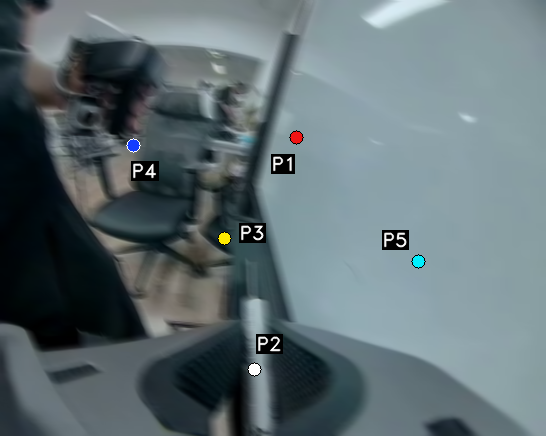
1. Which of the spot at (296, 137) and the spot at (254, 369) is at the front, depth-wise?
The spot at (254, 369).
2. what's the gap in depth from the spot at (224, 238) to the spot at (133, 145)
Roughly 234.3 centimetres.
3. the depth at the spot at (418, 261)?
Roughly 5.4 centimetres.
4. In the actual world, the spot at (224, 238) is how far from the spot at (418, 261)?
Roughly 81.5 centimetres.
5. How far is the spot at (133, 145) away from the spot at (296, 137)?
Roughly 467.9 centimetres.
